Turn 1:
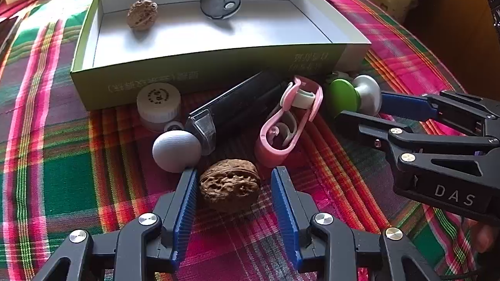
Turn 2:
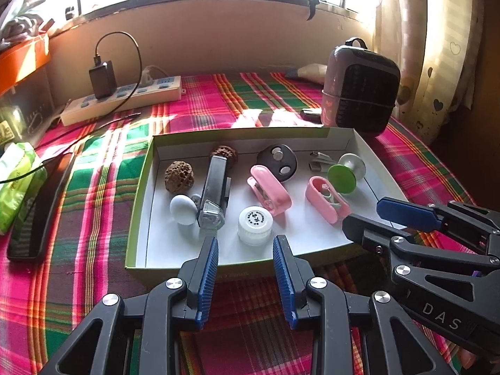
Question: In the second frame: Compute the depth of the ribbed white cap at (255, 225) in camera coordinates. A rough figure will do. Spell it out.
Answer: Six inches

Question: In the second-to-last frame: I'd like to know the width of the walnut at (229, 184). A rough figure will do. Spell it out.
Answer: One inch

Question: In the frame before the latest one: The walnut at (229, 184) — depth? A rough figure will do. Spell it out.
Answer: Four inches

